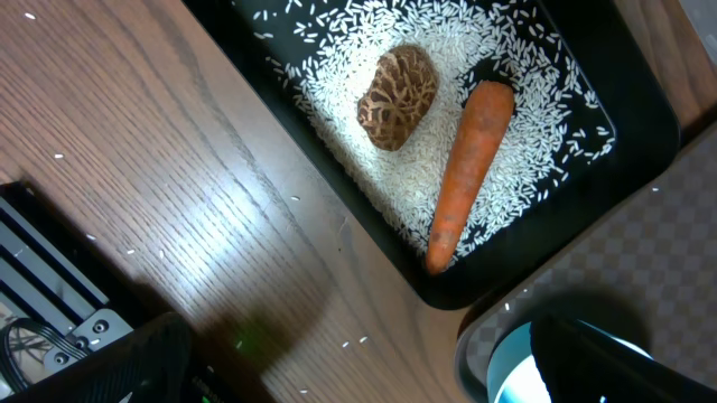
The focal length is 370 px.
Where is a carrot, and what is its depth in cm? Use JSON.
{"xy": [491, 102], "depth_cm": 22.0}
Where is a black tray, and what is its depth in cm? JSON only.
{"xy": [588, 24], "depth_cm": 21.8}
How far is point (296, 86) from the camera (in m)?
0.243
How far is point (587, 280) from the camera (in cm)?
27.8
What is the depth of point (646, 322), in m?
0.286
